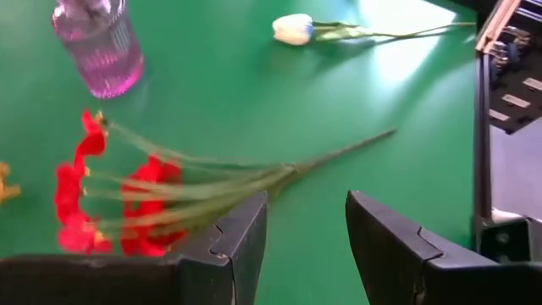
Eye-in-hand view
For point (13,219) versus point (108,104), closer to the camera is point (13,219).
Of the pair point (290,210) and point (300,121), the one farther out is point (300,121).
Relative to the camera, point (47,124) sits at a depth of 9.2 inches.
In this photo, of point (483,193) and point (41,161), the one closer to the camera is point (41,161).
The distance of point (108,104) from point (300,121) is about 7.2 inches.
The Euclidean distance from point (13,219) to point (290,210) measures 8.1 inches.
